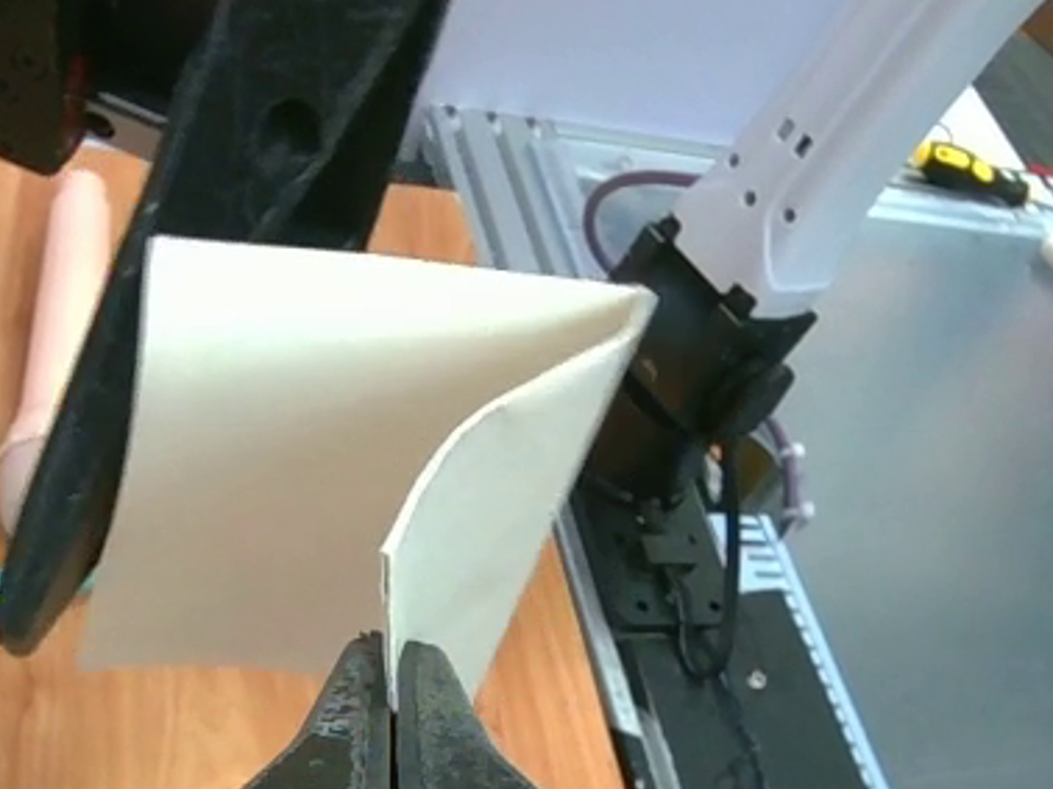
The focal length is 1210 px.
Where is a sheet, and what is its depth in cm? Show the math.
Position in the image: (371, 388)
Endpoints: (130, 447), (561, 501)
Size in pixels = √((561 - 130)² + (501 - 447)²) = 434 px
Actual size ≈ 5.6 cm
Depth = focal length · actual size / size in pixels = 1210 · 5.6 / 434 = 15.6 cm
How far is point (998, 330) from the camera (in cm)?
83.2
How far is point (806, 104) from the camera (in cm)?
47.6
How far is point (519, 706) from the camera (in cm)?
53.5
